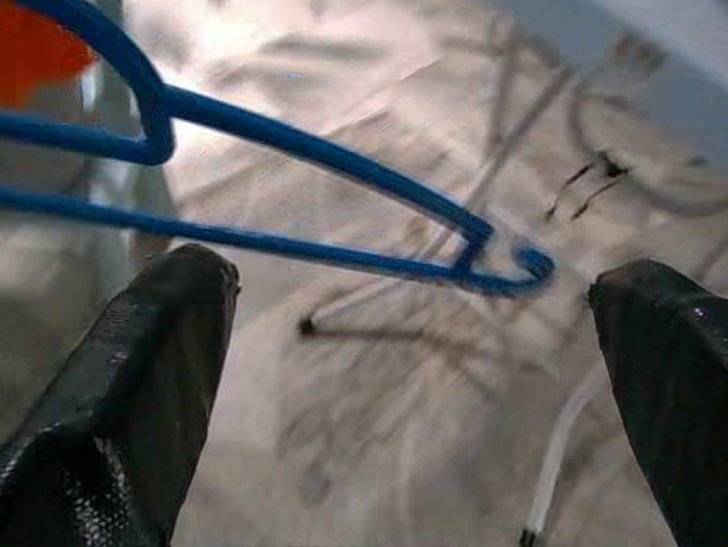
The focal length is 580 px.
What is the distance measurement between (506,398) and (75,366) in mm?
987

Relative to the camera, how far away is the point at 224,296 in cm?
9.4

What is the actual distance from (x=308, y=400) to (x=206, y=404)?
2.802 feet

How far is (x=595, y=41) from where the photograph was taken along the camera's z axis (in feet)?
1.090

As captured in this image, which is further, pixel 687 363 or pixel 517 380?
pixel 517 380

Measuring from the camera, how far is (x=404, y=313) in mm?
1061

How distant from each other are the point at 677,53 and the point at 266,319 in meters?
0.785

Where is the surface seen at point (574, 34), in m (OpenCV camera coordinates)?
(0.125, -0.142, 0.338)

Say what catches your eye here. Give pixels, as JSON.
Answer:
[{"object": "blue hanger", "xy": [285, 138]}]

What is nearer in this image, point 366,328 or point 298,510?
point 298,510

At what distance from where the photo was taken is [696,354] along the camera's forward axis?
0.071 metres

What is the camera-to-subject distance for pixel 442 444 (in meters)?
0.913

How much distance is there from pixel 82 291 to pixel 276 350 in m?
0.331

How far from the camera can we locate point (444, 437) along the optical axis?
0.921 metres

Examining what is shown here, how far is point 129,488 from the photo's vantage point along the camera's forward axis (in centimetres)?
6.3

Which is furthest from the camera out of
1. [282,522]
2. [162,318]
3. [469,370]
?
[469,370]

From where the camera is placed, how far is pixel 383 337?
40.05 inches

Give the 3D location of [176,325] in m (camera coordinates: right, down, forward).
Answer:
(-0.024, 0.007, 0.073)
